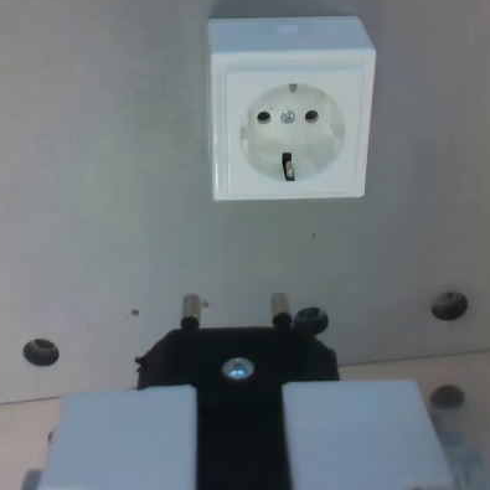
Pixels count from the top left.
the white socket near (290, 78) width (real): 2 in
straight-line distance the grey metal plate near (15, 168) to the white socket near (290, 78): 6 in
